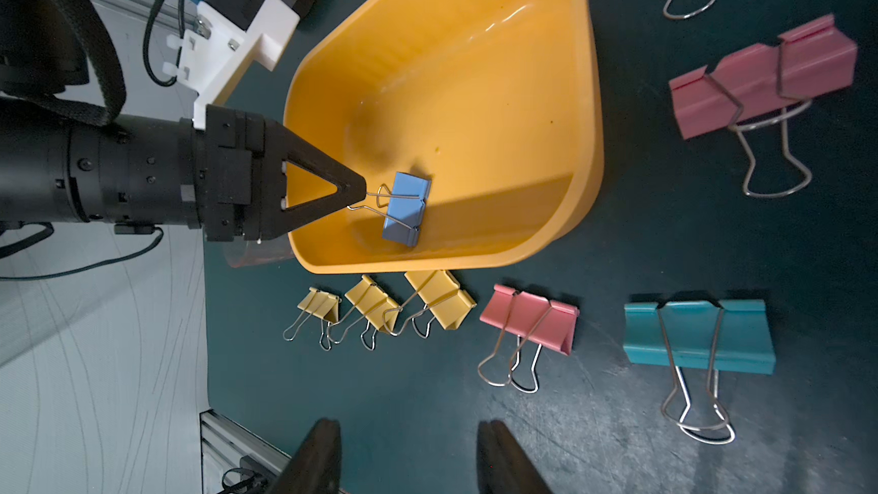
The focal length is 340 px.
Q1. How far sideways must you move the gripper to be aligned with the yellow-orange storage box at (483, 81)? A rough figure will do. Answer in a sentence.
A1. The left/right displacement of the yellow-orange storage box at (483, 81) relative to the tool tip is 6 cm to the right.

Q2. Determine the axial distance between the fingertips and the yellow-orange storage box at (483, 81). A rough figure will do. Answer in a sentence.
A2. The forward offset of the yellow-orange storage box at (483, 81) from the gripper's fingertips along the gripper's pointing direction is 20 cm.

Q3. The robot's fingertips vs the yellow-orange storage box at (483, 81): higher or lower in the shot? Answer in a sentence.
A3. The robot's fingertips are lower in the shot.

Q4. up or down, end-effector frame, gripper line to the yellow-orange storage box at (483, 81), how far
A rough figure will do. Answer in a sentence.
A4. The gripper's vertical error to the yellow-orange storage box at (483, 81), expressed in its own frame, is 8 cm up.

